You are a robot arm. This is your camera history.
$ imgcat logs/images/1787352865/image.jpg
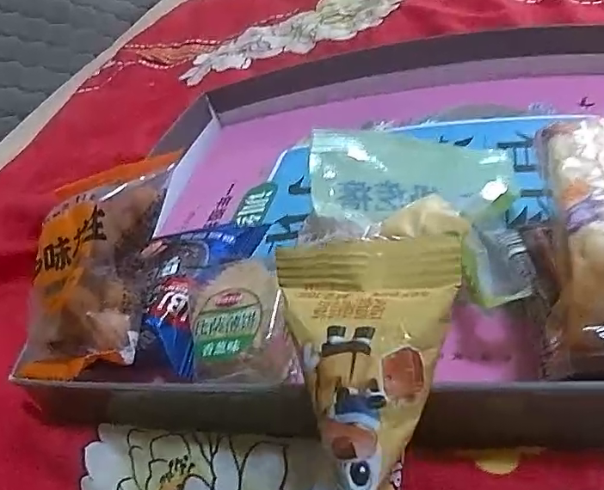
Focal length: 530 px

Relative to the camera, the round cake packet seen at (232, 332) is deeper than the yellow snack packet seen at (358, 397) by 2.8 inches.
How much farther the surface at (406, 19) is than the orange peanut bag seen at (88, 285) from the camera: 8.1 inches.
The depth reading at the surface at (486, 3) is 13.9 inches.
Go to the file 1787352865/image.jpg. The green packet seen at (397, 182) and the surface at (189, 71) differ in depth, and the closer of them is the green packet seen at (397, 182).
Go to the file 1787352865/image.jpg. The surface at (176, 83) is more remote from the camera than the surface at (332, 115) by 6.1 inches.
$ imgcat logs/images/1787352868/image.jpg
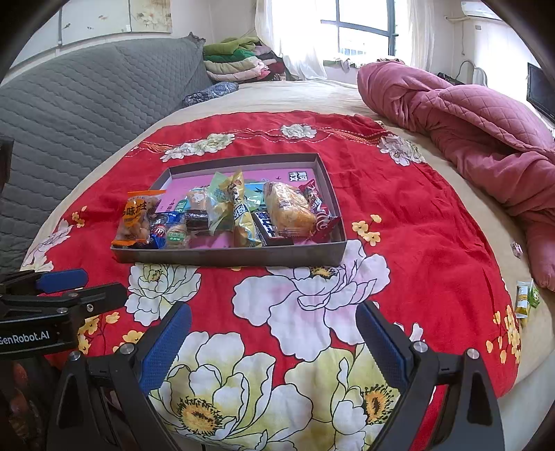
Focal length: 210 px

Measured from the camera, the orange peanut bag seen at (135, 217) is 9.0 inches away.
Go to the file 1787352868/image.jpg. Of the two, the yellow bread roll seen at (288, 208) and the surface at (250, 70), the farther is the surface at (250, 70).
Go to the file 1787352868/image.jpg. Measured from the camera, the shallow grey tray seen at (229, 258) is 8.9 inches away.
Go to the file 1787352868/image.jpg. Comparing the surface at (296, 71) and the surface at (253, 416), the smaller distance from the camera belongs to the surface at (253, 416).
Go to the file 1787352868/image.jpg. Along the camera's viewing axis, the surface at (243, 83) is 57.8 inches out.
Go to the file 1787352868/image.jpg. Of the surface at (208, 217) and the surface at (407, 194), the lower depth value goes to the surface at (208, 217).
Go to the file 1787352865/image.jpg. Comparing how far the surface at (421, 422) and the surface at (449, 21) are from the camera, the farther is the surface at (449, 21).
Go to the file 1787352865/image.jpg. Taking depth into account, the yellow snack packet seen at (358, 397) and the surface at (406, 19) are 14.0 inches apart.
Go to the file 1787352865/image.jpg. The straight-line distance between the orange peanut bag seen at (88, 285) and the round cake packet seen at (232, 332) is 2.1 inches.
